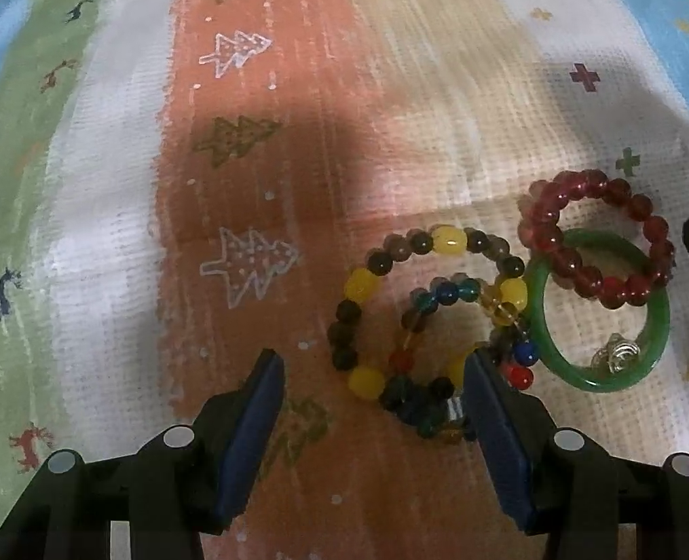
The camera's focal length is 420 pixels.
> How distant is the point at (24, 205) from the point at (320, 372) in cm?
About 19.1 centimetres
> what is distance of the point at (628, 546) to the camera
Answer in cm.
About 12.5 centimetres
> how far is it the point at (153, 228) to the point at (628, 546)
Answer in cm.
About 26.0 centimetres
> Of the point at (24, 205) and the point at (320, 372), which is a longer way from the camera?
The point at (24, 205)
